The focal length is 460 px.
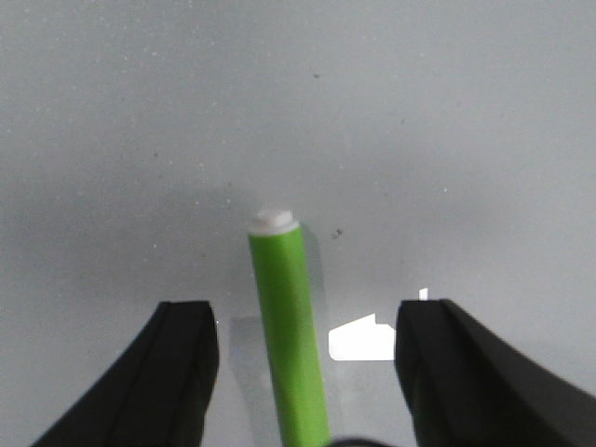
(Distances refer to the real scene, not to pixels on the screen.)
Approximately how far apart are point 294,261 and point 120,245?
5.8 centimetres

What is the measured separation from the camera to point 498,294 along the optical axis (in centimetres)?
15.4

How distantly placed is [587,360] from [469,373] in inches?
3.95

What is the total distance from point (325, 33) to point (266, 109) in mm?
29

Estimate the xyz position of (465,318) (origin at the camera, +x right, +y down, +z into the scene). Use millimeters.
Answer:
(37, 23, 99)

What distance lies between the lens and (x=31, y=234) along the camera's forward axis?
150 millimetres

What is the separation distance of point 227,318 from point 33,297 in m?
0.064

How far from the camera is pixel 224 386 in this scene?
15.7 centimetres

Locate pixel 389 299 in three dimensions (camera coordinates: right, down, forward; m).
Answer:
(0.032, 0.029, 0.154)

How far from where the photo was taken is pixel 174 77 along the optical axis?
0.472 feet

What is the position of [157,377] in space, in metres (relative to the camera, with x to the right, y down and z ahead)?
(-0.025, 0.030, 0.084)

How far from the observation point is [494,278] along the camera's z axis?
0.153 meters

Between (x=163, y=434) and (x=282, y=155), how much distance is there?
94 mm

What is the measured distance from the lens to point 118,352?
155 mm

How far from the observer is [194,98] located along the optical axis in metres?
0.145

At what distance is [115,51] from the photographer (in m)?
0.143

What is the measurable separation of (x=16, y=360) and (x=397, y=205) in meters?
0.138

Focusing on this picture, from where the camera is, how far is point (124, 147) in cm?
14.7
